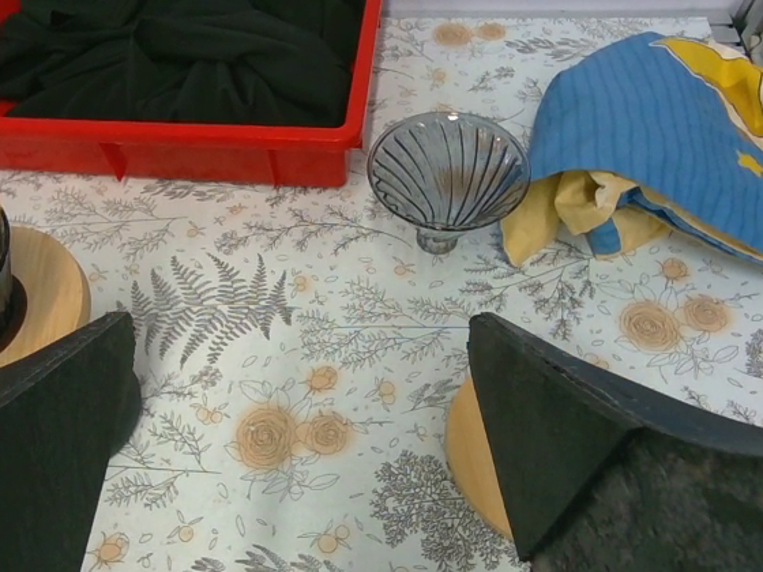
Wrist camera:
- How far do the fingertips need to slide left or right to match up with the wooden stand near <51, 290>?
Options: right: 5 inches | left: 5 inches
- left: 5 inches
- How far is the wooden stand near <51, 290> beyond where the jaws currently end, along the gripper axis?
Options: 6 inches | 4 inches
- 4 inches
